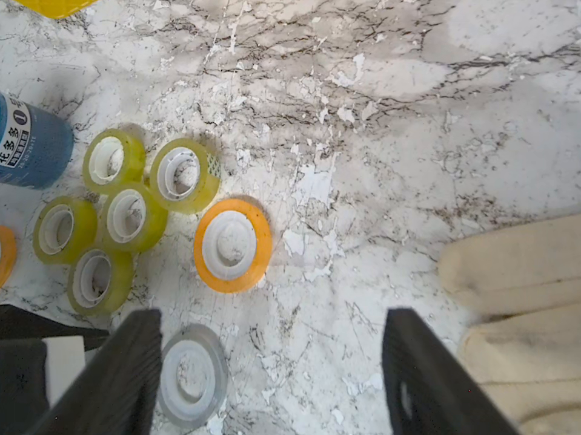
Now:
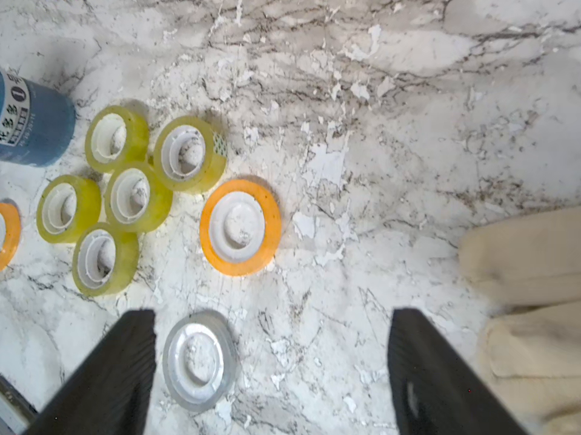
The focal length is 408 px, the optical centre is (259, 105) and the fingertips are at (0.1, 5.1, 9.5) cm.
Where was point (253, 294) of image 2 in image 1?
[245, 310]
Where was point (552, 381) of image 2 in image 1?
[526, 386]
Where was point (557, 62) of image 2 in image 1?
[524, 88]
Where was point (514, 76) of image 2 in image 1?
[485, 101]
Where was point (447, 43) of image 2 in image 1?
[425, 70]
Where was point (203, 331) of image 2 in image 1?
[196, 348]
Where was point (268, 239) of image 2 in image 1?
[259, 257]
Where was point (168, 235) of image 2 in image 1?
[162, 254]
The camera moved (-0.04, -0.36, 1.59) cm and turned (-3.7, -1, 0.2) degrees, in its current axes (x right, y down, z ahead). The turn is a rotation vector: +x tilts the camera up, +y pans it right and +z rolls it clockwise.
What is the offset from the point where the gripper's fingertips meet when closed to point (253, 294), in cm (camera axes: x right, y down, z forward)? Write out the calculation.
In image 1: (245, 310)
Lens distortion: small, but non-square pixels can throw off triangulation
Depth by eye ≈ 24.4 cm
Right of the camera ≈ -0.3 cm
Down from the camera ≈ 10.6 cm
From the fingertips = (right, down, depth) - fingertips = (-0.3, 10.6, 24.4) - (0.1, 5.1, 9.5) = (-0.4, 5.5, 14.9) cm
Would closing now pinch that exact spot? no
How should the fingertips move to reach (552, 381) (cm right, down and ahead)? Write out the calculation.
In image 1: (526, 386)
Lens distortion: small
With the camera's turn undone = (526, 386) rotated by (3.7, 1, -0.2) degrees = (526, 351)
Parallax in y = 351 - 381 = -30 px
Pixels from centre = 351 - 105 = 246 px
Depth = (focal length × move down - pixels from centre × move ahead) / parallax = (408 × (-0.36) - 246 × 1.59) / (-30) = (-146.88 - 391.14) / (-30) = -538.02 / (-30) = 17.9 cm
Right of the camera ≈ 12.9 cm
Down from the camera ≈ 11.4 cm
From the fingertips = (right, down, depth) - fingertips = (12.9, 11.4, 17.9) - (0.1, 5.1, 9.5) = (12.8, 6.3, 8.4) cm
Would closing now pinch that exact spot? no
